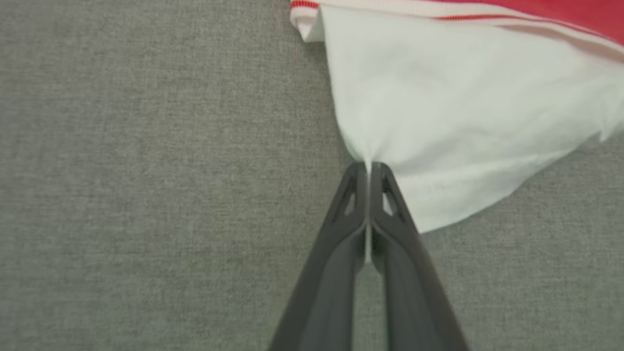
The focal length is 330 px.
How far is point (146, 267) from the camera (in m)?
0.11
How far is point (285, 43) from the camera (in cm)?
14.0
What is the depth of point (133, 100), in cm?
12.5
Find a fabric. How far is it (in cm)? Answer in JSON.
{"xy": [471, 102], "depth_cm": 11.9}
